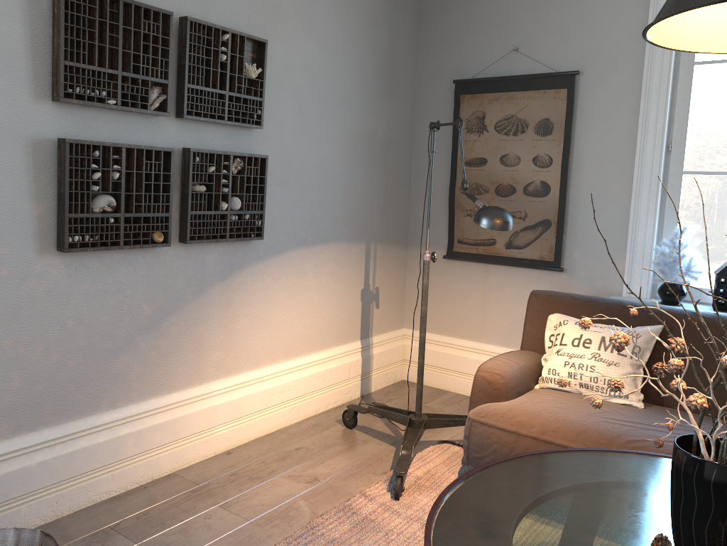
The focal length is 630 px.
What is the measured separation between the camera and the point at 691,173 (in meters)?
3.30

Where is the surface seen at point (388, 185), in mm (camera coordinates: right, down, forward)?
(163, -534, 4060)

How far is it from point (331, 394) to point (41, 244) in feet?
6.36

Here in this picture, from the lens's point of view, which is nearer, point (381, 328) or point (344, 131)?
point (344, 131)

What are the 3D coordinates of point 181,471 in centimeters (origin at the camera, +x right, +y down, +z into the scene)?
(-83, 92, 286)

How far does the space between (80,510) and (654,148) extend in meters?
3.22

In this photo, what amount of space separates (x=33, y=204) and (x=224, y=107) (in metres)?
0.95

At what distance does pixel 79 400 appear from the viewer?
249 cm

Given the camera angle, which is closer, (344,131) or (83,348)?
(83,348)

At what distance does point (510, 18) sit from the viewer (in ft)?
12.4

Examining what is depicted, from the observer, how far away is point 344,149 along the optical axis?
3659mm

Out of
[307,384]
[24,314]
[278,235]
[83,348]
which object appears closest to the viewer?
[24,314]

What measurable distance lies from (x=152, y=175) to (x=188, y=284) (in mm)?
545

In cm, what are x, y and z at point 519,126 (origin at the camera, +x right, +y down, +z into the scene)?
(93, -85, 375)

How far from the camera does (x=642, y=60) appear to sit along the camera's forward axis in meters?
3.36

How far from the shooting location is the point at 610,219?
138 inches

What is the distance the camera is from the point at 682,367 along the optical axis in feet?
4.23

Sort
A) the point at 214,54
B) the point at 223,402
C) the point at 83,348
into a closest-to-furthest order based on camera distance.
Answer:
the point at 83,348 < the point at 214,54 < the point at 223,402

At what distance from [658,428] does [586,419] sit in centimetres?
26

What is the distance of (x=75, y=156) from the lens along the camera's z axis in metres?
2.29

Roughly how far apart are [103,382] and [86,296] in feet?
1.21

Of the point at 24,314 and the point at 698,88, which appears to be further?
the point at 698,88

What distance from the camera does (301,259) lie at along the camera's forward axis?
11.3 feet
